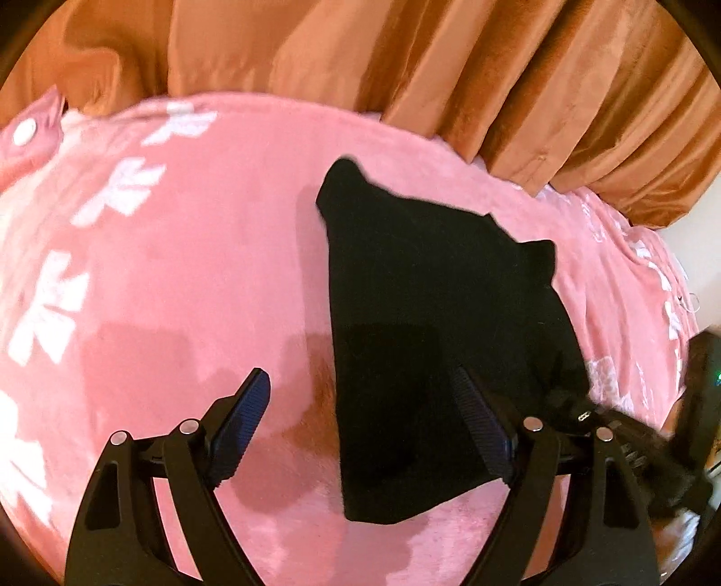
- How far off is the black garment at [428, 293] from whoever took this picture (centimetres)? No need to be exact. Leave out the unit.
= 19
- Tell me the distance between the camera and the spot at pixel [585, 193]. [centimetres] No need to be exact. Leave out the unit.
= 50
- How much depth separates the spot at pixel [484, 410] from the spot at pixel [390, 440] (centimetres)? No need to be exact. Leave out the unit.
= 6
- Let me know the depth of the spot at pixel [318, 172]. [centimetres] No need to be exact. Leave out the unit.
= 27
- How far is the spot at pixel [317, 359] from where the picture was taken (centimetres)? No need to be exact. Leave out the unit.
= 17
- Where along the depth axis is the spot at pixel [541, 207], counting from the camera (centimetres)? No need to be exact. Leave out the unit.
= 39
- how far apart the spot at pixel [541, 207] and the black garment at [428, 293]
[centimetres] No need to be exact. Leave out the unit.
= 38
